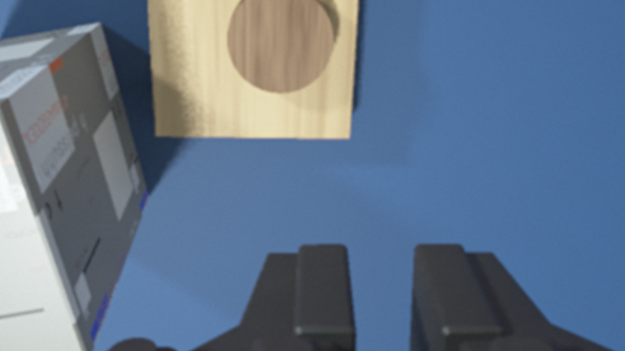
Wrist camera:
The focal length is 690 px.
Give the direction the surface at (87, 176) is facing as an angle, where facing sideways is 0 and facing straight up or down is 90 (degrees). 0
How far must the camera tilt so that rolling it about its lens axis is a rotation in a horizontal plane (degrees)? 22
